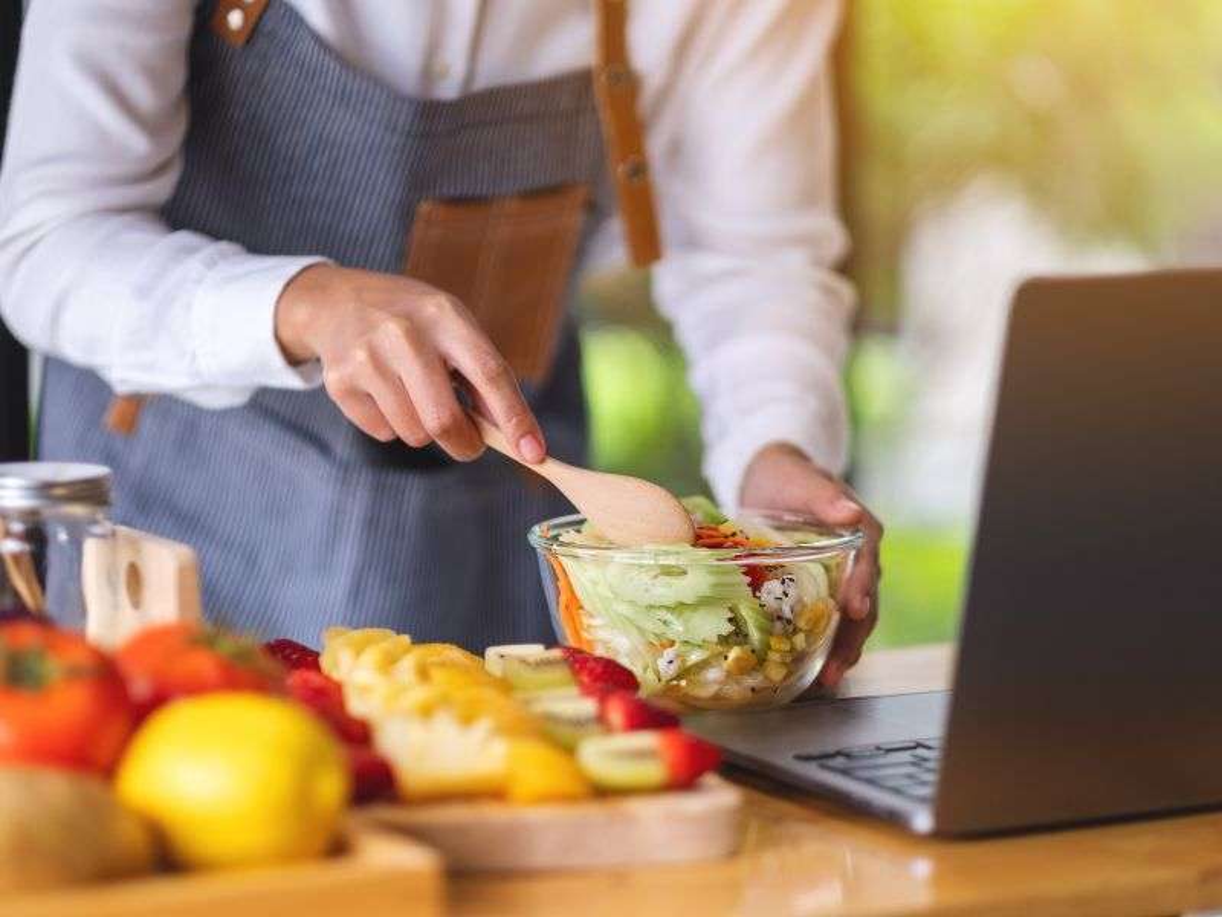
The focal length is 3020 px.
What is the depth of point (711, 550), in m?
1.60
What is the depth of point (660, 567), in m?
1.60
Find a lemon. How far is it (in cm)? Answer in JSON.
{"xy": [235, 780], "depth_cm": 118.6}
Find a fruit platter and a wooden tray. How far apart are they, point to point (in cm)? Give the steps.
Fruit platter: at (529, 757), depth ~ 130.0 cm
Wooden tray: at (576, 830), depth ~ 129.4 cm
Difference across the image ~ 3.7 cm
Depth difference = 130.0 - 129.4 = 0.6 cm
Distance = sqrt(difference across the image**2 + depth difference**2) = sqrt(3.7**2 + 0.6**2) = 3.7 cm
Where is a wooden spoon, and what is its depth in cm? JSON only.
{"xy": [608, 499], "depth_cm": 160.7}
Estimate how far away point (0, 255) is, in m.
1.94
